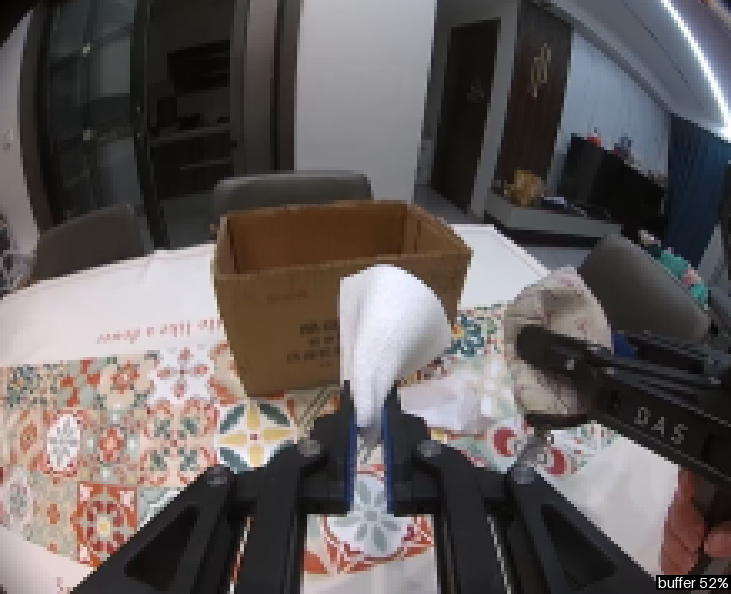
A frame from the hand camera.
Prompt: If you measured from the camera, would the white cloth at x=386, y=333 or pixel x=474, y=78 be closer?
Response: The white cloth at x=386, y=333

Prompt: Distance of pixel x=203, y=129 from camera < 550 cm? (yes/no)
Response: Yes

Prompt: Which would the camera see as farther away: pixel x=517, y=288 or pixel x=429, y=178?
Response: Pixel x=429, y=178

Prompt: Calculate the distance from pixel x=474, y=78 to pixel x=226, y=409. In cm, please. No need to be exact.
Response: Roughly 330 cm

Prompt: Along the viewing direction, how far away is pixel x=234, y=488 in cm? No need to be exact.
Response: Roughly 6 cm

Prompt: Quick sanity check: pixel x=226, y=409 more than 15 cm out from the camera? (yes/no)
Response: Yes

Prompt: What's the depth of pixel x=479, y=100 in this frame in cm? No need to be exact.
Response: Roughly 233 cm

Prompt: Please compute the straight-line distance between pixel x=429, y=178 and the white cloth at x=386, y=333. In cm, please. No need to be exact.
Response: Roughly 378 cm

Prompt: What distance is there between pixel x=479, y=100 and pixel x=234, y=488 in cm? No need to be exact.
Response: Roughly 321 cm

